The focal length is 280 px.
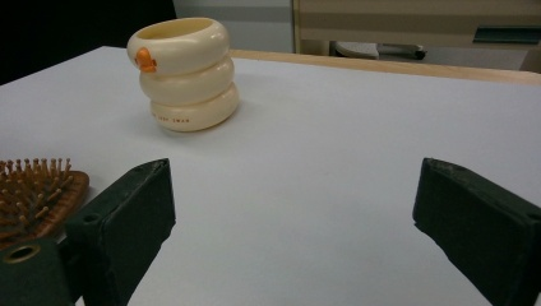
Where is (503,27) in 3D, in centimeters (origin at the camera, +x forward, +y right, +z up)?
(108.5, 91.9, 49.4)

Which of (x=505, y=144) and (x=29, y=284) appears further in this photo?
(x=505, y=144)

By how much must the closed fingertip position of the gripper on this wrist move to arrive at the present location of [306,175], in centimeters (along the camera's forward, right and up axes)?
(12.2, 2.2, -1.3)

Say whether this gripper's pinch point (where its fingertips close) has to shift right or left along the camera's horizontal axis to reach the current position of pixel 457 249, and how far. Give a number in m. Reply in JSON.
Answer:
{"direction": "right", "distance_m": 0.043}

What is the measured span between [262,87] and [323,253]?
259mm

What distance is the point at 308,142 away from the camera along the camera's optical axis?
0.271 metres

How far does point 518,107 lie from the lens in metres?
0.281

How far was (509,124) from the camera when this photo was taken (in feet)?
0.857

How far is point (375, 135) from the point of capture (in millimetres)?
269

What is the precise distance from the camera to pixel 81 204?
9.04 inches

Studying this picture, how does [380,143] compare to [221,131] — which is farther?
[221,131]

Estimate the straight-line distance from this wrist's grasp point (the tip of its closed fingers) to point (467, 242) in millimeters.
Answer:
61

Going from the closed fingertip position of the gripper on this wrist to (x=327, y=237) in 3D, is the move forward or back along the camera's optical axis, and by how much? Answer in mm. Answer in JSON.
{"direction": "forward", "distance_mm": 73}

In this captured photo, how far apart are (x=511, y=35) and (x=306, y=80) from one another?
1202 millimetres

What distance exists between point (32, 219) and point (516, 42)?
60.50 inches

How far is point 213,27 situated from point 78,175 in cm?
18.4

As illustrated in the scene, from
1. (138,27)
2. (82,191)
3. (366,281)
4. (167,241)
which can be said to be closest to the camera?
(366,281)

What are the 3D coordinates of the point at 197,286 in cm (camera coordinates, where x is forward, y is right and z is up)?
(16.8, -4.4, -8.2)

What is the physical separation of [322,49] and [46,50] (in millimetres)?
1464

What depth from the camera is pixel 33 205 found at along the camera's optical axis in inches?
7.97

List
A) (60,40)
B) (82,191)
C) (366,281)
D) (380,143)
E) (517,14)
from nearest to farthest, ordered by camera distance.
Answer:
(366,281) → (82,191) → (380,143) → (517,14) → (60,40)

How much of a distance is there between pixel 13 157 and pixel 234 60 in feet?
1.064

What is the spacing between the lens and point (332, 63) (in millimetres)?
470

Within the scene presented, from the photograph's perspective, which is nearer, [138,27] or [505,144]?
[505,144]

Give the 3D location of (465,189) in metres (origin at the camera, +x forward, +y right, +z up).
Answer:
(0.073, 0.051, -0.010)

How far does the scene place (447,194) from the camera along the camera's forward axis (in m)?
0.078

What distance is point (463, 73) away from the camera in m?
0.394
